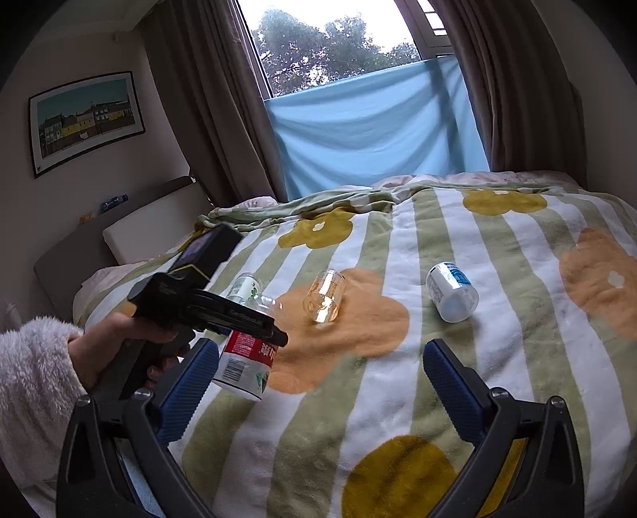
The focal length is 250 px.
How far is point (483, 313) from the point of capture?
28.4cm

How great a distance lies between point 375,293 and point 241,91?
1157mm

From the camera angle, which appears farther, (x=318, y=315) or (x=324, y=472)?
(x=318, y=315)

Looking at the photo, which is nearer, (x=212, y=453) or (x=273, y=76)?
(x=212, y=453)

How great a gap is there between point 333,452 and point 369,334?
172 mm

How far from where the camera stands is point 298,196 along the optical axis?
1.35m

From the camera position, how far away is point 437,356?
0.10 meters

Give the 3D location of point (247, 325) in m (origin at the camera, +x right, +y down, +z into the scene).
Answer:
(-0.058, 0.043, 0.193)

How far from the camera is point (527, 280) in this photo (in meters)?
0.29

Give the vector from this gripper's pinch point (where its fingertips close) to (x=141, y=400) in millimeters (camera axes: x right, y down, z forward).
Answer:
(-63, 8, -69)

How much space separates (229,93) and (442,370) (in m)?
1.31

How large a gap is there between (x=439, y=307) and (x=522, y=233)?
0.28 metres

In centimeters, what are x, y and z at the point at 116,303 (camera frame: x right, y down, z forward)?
(-60.0, 9.2, 54.2)

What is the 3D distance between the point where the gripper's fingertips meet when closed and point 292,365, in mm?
230

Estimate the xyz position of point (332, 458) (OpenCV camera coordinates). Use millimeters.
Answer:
(14, 187, 194)

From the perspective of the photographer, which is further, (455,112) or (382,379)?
(455,112)

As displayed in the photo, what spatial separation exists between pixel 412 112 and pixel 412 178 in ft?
1.30

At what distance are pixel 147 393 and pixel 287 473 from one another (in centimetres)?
21.1

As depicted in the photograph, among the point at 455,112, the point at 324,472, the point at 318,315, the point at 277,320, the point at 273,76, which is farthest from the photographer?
the point at 273,76

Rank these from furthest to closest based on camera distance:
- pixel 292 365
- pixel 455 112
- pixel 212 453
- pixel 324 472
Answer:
pixel 455 112
pixel 292 365
pixel 212 453
pixel 324 472

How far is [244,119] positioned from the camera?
997 mm

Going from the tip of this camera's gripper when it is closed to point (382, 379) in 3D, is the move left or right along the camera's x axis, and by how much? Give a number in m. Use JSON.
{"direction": "right", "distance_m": 0.074}

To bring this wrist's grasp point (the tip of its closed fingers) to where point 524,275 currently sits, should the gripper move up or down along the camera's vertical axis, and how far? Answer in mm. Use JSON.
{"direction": "up", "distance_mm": 32}

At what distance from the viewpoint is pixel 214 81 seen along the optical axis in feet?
2.85

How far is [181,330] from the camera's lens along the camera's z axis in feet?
0.57

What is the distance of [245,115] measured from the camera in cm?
99.1

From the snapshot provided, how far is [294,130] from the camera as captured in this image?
44.76 inches
